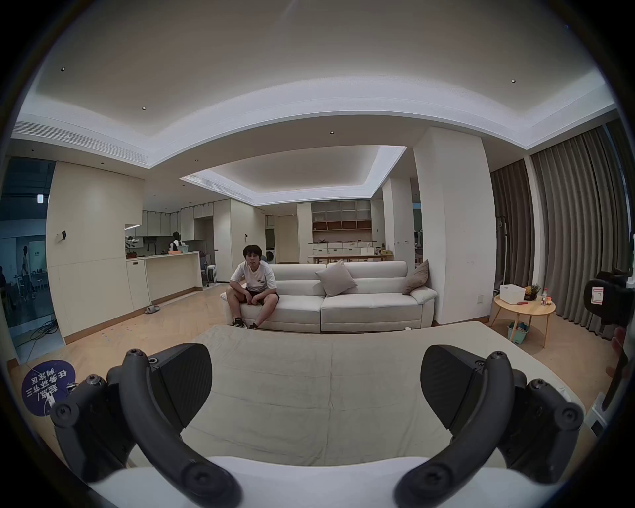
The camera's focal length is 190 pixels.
**What's the z-distance of the surface at (193, 207) from the camera? Answer in feet.**
approx. 16.4 ft

**What's the z-distance of the surface at (450, 321) from the camera? Answer in feet.**
approx. 5.7 ft

**What's the z-distance of the surface at (283, 299) from the camera? Answer in feet.**
approx. 8.0 ft

**What's the z-distance of the surface at (345, 137) from the camera? Answer in feet.**
approx. 6.7 ft

**What's the z-distance of the surface at (363, 223) from the camera? Answer in feet.**
approx. 19.0 ft

**What's the z-distance of the surface at (299, 168) from the camera? Answer in feet.**
approx. 12.6 ft

